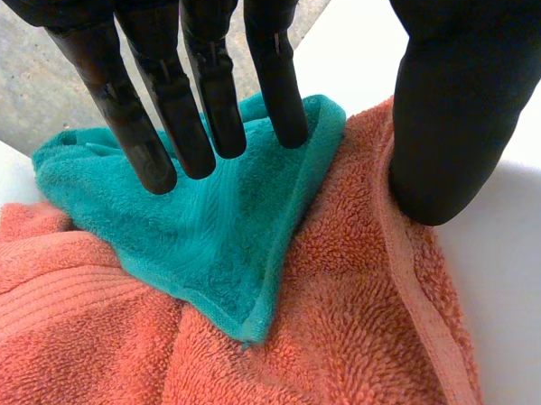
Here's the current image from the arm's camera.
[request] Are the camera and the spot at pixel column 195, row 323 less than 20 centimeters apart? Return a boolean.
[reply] True
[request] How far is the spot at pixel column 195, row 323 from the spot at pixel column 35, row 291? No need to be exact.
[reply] About 8 centimeters apart.
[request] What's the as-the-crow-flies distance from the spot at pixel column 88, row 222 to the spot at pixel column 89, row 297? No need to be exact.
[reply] Around 7 centimeters, point to point.
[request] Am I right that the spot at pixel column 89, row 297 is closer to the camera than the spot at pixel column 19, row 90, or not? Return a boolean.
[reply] True
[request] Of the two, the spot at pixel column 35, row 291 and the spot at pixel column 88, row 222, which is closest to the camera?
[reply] The spot at pixel column 35, row 291 is closer to the camera.
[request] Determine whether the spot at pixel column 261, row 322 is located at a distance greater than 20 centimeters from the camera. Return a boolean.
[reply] False
